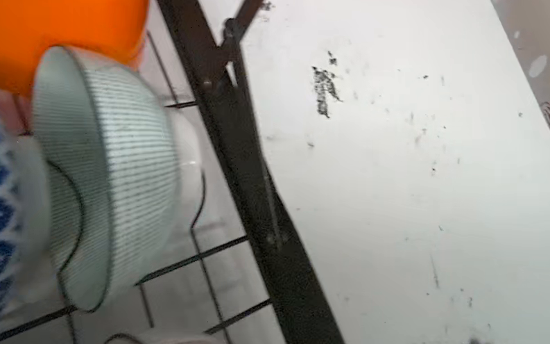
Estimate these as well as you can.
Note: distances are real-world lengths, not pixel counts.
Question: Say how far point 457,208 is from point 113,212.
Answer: Approx. 31.0 cm

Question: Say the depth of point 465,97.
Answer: Approx. 47.3 cm

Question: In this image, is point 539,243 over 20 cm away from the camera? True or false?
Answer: True

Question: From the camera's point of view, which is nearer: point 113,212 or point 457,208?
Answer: Point 113,212

